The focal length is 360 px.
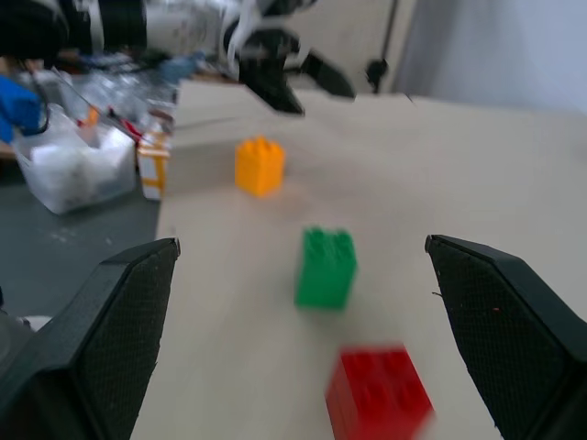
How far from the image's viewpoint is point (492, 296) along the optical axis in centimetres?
7.3

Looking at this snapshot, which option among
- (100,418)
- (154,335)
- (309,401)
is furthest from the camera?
(309,401)

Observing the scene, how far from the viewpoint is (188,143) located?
1.326 feet

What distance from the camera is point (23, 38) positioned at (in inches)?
11.12

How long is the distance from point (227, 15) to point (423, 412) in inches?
13.79

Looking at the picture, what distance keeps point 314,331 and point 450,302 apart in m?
0.132

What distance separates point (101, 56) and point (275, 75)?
169 mm

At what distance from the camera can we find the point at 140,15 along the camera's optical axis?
0.324m

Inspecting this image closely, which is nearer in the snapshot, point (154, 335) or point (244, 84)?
point (154, 335)

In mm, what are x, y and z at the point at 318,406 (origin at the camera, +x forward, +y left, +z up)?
(174, -15, -91)

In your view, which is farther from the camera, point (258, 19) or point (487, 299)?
point (258, 19)

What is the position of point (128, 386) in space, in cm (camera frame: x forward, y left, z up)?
(6.8, 3.0, -3.2)

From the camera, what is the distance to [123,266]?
7.3 cm

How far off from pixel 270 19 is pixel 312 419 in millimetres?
313

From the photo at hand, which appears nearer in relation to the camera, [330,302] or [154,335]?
[154,335]

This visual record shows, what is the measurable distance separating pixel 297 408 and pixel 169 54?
33.2cm

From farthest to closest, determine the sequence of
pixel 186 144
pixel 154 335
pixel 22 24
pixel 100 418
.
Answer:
pixel 186 144
pixel 22 24
pixel 154 335
pixel 100 418

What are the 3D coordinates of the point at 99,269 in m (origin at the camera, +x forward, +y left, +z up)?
(0.073, 0.038, -0.010)

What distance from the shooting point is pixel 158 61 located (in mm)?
365

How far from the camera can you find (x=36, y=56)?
11.61 inches

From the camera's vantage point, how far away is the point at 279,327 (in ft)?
0.694

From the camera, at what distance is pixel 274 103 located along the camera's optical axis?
344 mm

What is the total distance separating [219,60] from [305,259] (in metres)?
0.249
